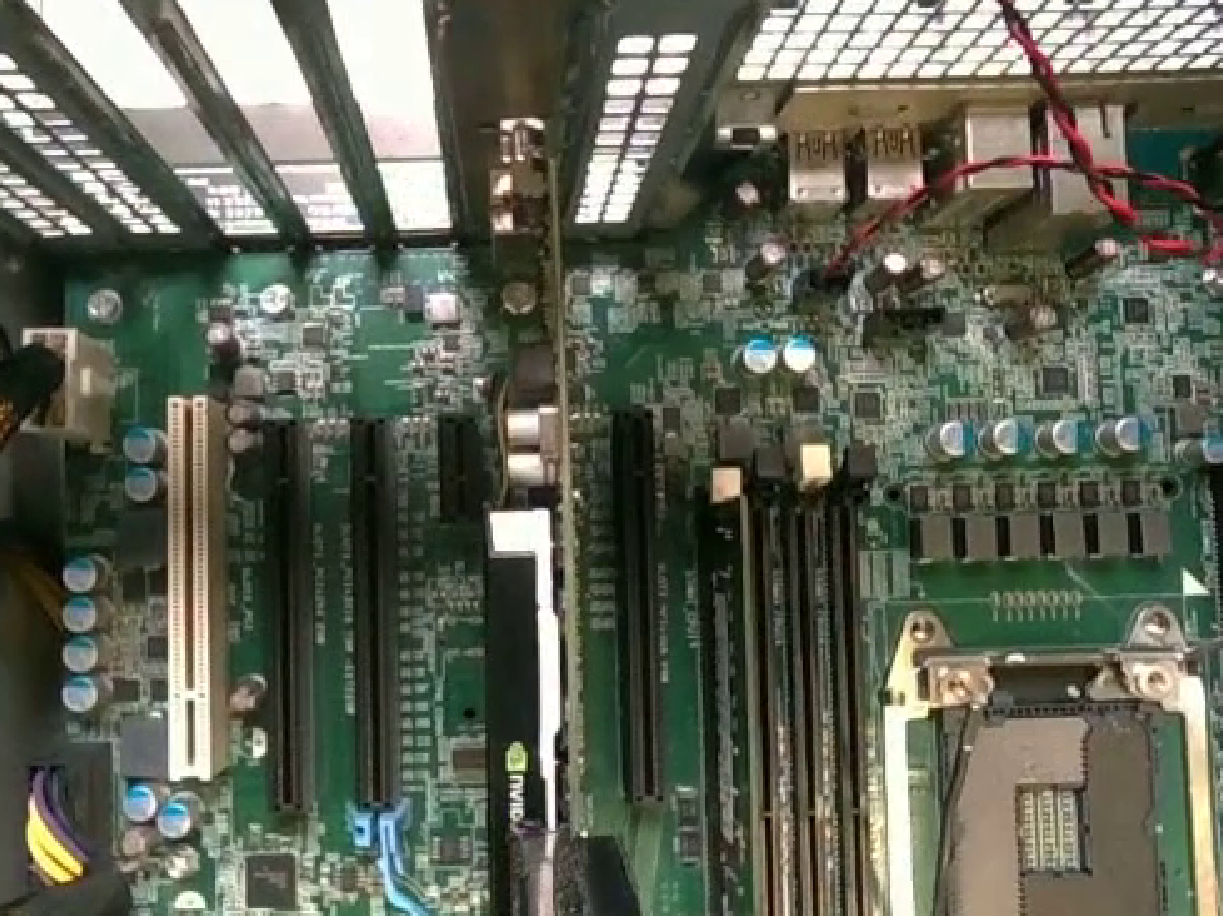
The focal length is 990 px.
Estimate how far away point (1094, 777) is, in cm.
22.8
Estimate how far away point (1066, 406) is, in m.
0.236
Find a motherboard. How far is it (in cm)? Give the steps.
Pixel: (879, 531)
Endpoints: (84, 601), (1221, 627)
Size in pixels = √((1221 - 84)² + (627 - 601)²) = 1137 px
Physical size ≈ 26.8 cm
Distance from the camera = focal length · physical size / size in pixels = 990 · 26.8 / 1137 = 23.3 cm
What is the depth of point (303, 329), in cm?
23.7
